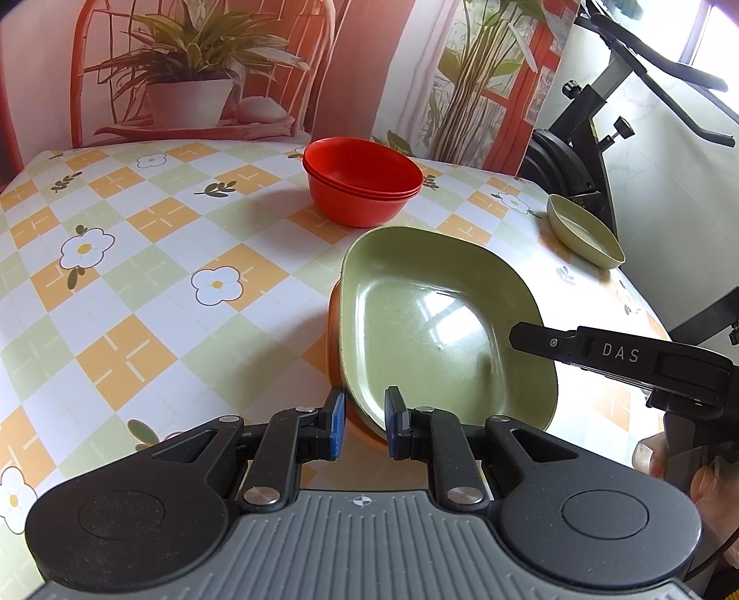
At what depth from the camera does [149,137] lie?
44.0 centimetres

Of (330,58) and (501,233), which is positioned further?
(330,58)

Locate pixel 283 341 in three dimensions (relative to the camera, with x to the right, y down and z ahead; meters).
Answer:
(-0.054, 0.020, 0.233)

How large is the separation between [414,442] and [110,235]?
0.313 metres

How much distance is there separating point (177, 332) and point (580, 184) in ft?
2.903

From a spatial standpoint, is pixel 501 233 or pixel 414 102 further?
pixel 414 102

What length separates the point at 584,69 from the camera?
758 mm

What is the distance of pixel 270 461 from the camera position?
0.071 meters

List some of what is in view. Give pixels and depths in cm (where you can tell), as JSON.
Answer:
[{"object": "green square plate", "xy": [439, 314], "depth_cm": 23.3}, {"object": "exercise bike", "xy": [581, 115], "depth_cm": 63.4}, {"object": "orange plate", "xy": [334, 333]}]

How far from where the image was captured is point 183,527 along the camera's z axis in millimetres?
46

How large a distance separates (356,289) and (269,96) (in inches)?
18.33

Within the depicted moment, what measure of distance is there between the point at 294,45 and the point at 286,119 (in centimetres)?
14.1

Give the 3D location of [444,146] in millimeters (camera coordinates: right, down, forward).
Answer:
(175, -355, 666)

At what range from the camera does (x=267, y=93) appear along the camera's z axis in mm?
478

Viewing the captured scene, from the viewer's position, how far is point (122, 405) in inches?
6.68

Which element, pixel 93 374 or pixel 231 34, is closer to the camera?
pixel 93 374

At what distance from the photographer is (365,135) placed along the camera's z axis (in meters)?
0.601

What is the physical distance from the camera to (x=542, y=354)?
189 millimetres
